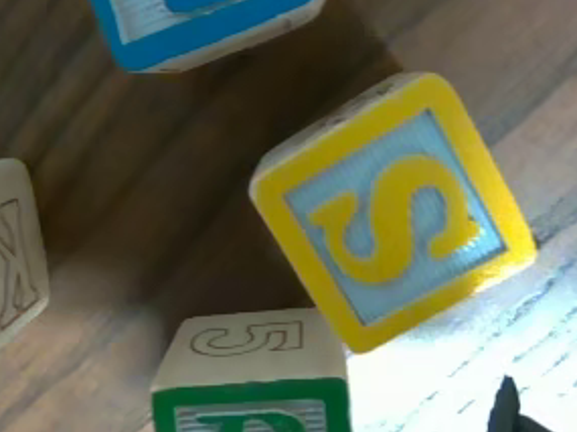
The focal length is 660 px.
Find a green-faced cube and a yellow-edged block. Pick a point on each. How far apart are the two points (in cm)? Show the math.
Green-faced cube: pixel (252, 384), depth ≈ 9.7 cm
Yellow-edged block: pixel (383, 199), depth ≈ 8.8 cm
Offset in the image plane ≈ 3.2 cm
Depth offset = 9.7 − 8.8 = 0.9 cm
Total distance = √(offset in the image plane² + depth offset²) = √(3.2² + 0.9²) = 3.3 cm
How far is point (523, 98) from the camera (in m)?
0.113
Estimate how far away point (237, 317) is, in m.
0.124
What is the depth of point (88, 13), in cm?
11.6
